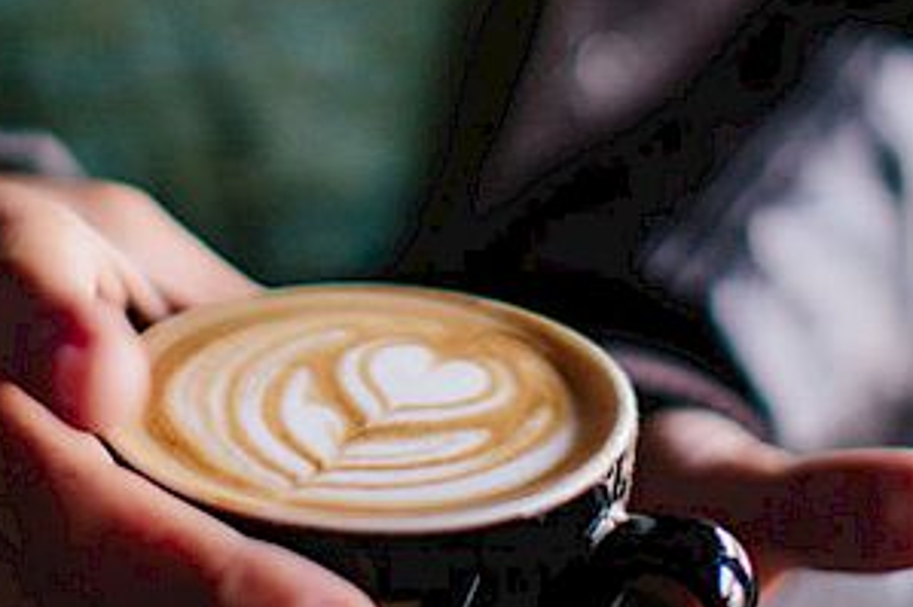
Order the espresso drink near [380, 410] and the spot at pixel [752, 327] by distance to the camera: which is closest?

The espresso drink near [380, 410], by the look of it.

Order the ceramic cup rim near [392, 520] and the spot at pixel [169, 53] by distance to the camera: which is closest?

The ceramic cup rim near [392, 520], by the look of it.

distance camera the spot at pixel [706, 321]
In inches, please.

That's 26 in.

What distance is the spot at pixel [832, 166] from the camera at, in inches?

I'd say 28 in.

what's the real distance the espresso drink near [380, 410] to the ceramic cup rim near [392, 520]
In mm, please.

About 40 mm.

